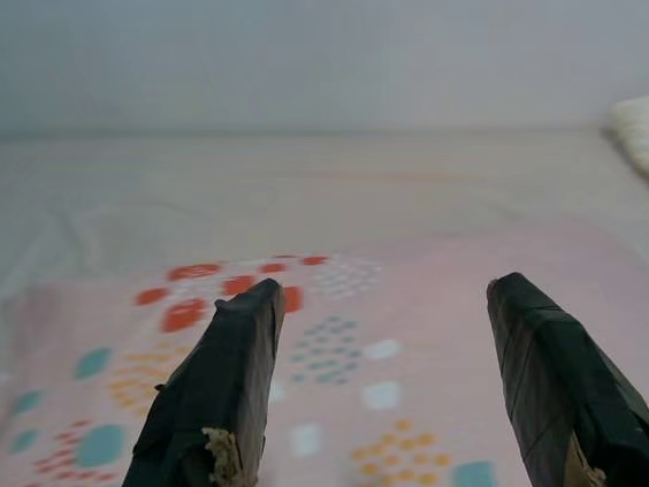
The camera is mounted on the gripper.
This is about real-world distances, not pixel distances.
* **Euclidean distance the spot at pixel <632, 6> to the spot at pixel <321, 16>:** 53.5 centimeters.
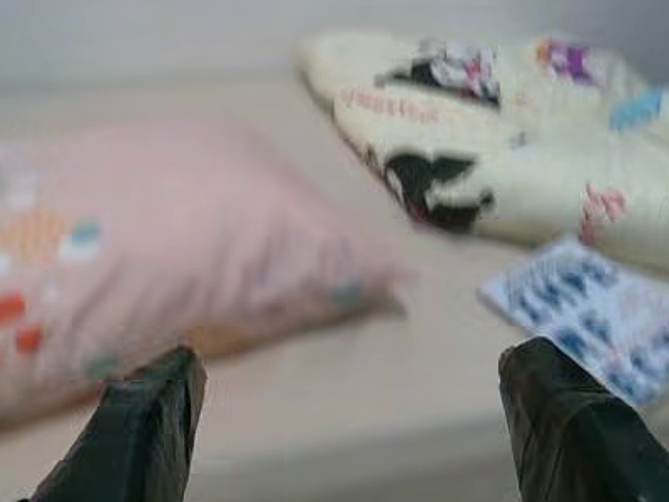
* **Euclidean distance the spot at pixel <536, 268> to the spot at pixel <577, 228>:** 7.5 centimeters.
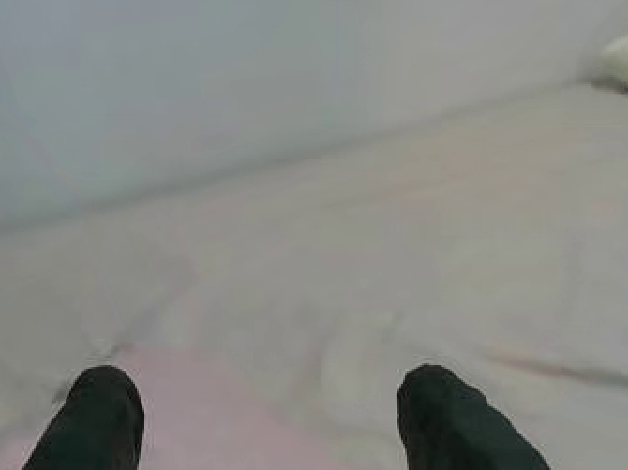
* **Euclidean distance the spot at pixel <452, 381> to the spot at pixel <209, 23>:** 90.5 centimeters.
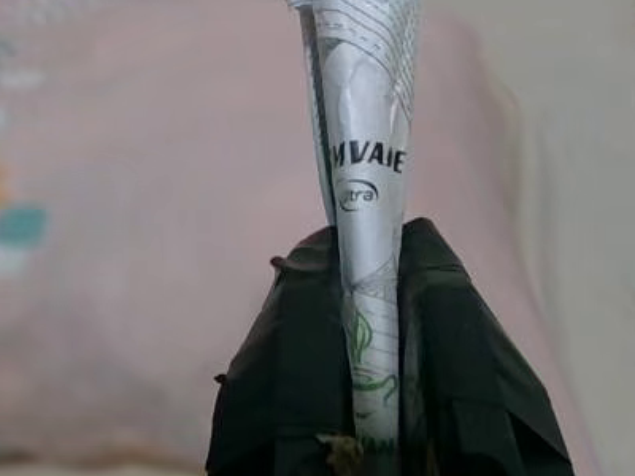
* **Euclidean distance the spot at pixel <164, 470> to the spot at pixel <391, 5>:** 32.7 centimeters.
